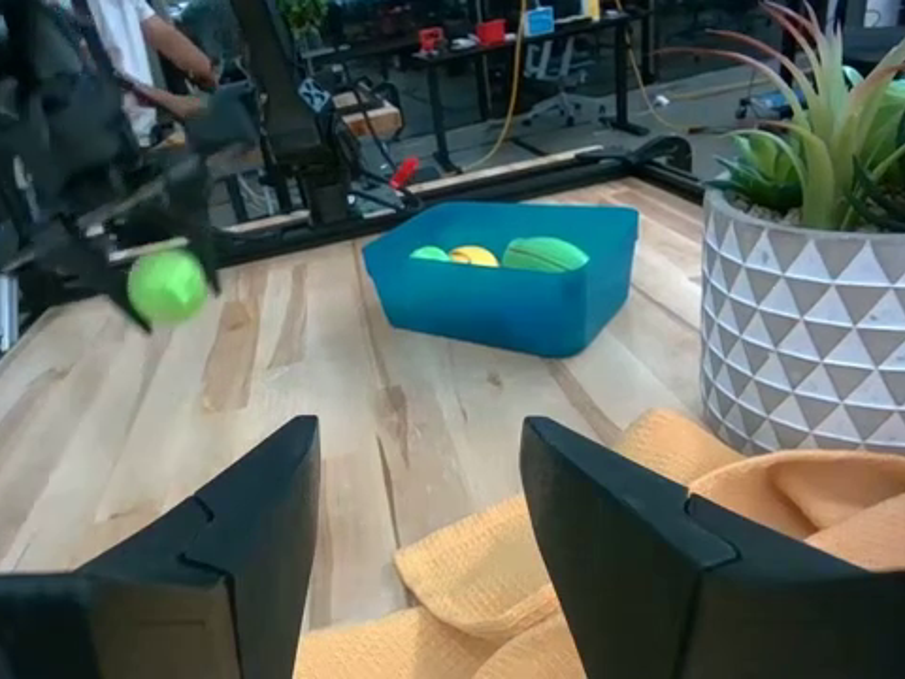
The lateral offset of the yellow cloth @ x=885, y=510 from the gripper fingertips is 0.181 m right.
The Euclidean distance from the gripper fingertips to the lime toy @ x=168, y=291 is 0.305 m.
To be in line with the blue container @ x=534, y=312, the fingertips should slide 0.092 m right.
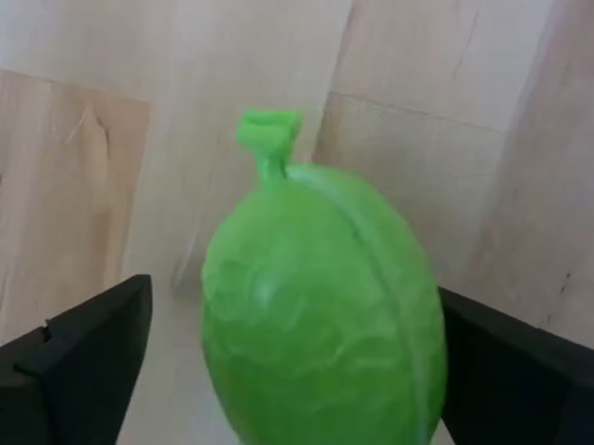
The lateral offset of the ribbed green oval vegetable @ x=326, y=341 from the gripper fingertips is 0.004 m right.
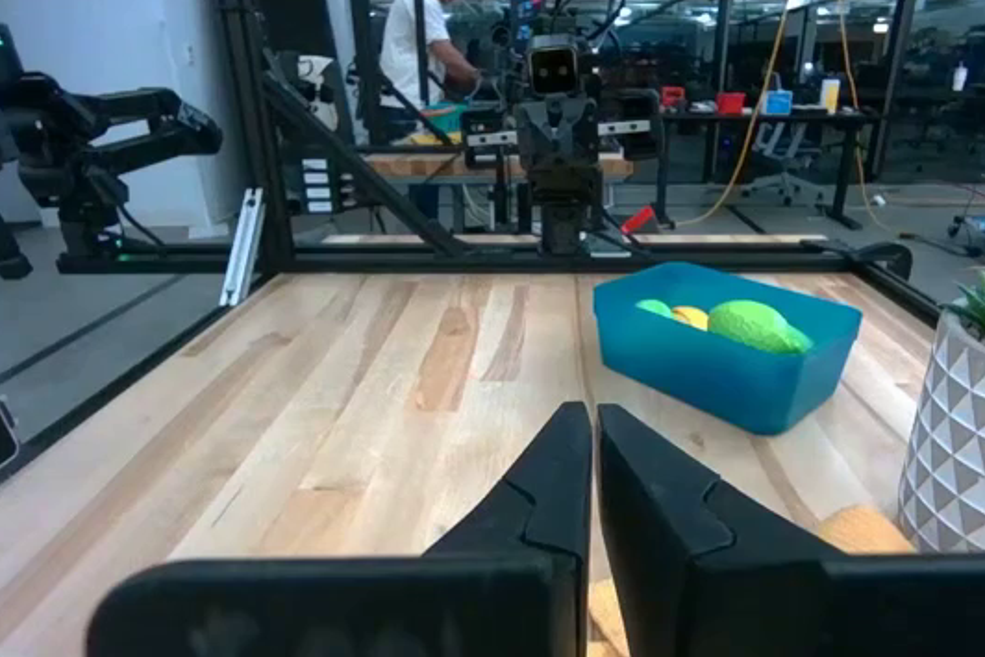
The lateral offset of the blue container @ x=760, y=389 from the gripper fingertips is 0.134 m right.
